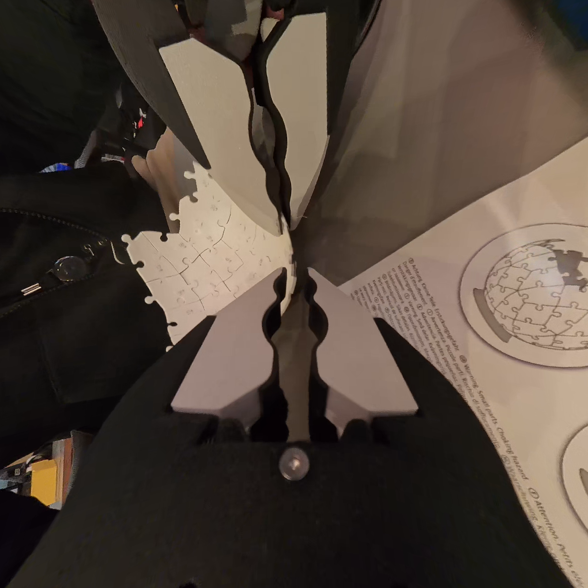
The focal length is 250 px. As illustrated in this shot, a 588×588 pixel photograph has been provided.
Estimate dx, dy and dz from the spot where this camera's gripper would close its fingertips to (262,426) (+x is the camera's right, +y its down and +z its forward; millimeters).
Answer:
(-24, 115, 33)

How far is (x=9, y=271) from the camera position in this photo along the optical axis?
9.64 inches

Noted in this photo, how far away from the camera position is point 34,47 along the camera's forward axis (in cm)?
24.2

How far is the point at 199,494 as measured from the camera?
45mm

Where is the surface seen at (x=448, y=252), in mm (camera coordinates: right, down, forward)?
(69, -18, 111)

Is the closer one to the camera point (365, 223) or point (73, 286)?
point (365, 223)

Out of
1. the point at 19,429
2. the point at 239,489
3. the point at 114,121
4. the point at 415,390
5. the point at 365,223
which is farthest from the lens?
the point at 114,121

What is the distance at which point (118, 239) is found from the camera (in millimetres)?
306

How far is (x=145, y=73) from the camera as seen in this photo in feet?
0.290

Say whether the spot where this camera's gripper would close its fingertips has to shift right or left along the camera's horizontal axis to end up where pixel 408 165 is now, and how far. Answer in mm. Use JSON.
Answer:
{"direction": "right", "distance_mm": 59}

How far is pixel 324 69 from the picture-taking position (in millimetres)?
104

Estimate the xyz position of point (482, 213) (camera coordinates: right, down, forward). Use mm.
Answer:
(79, -34, 103)

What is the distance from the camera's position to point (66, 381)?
0.262 metres

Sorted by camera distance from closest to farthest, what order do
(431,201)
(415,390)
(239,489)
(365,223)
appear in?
(239,489) → (415,390) → (431,201) → (365,223)

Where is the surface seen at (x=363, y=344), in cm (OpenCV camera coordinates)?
(2.3, 1.7, 8.3)

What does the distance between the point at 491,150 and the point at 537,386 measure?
0.094 m

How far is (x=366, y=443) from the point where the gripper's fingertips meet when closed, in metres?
0.109

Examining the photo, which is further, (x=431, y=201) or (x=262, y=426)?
(x=262, y=426)

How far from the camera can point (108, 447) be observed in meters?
0.056

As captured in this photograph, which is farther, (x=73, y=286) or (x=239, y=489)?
(x=73, y=286)

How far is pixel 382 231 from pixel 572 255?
72 mm

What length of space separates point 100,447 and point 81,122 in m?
0.416

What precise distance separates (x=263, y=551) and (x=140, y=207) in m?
0.417

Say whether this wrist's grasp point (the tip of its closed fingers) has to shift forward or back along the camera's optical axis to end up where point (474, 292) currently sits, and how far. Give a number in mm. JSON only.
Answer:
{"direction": "back", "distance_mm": 49}

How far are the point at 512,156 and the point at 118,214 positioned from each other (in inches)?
15.36

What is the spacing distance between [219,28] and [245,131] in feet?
0.124

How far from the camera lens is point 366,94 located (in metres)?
0.146
